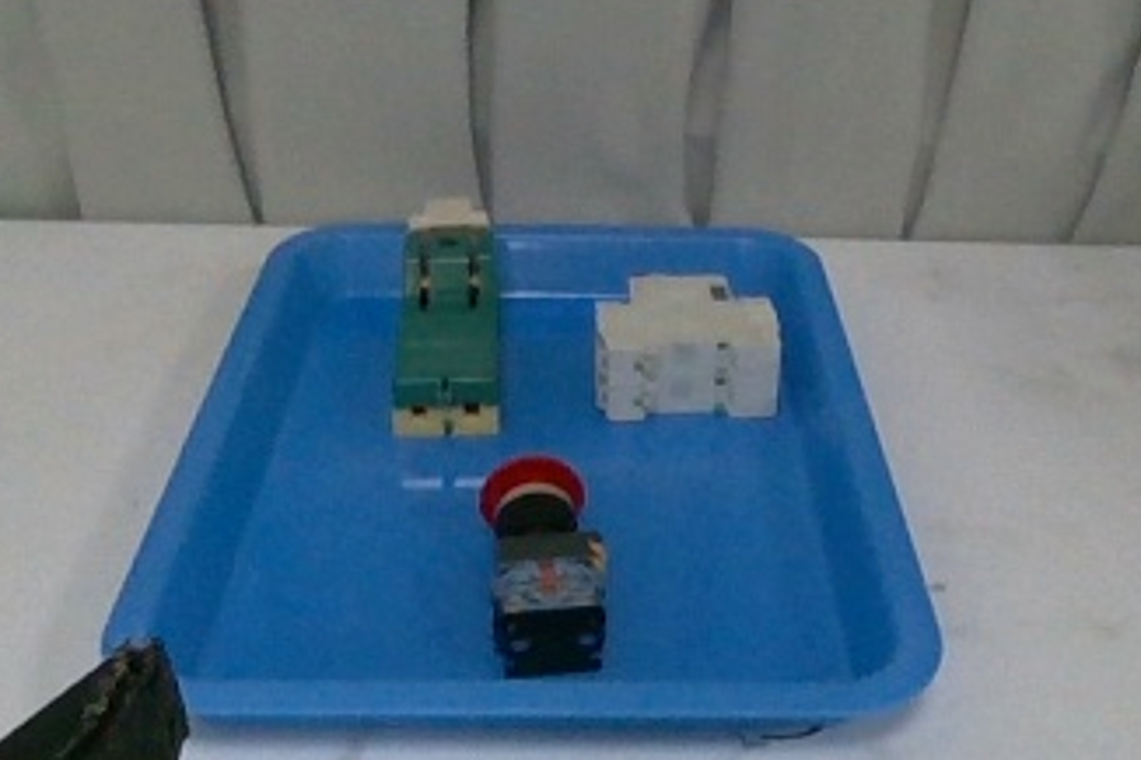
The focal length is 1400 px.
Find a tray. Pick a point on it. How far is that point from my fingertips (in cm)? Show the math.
Where the fingertips would meet: pixel (720, 661), depth ≈ 10.2 cm
Tray: pixel (320, 520), depth ≈ 54.7 cm
Ahead = object depth − fingertip depth = 54.7 − 10.2 = 44.5 cm
Right of the fingertips ≈ -11.7 cm
Down from the fingertips ≈ 3.8 cm
Straight-line distance = √(ahead² + right² + down²) = √(44.5² + (-11.7)² + 3.8²) = 46.2 cm
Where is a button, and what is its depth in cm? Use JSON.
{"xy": [547, 572], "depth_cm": 46.6}
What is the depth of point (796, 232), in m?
0.747
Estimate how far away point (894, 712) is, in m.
0.465
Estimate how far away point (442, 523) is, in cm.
54.7
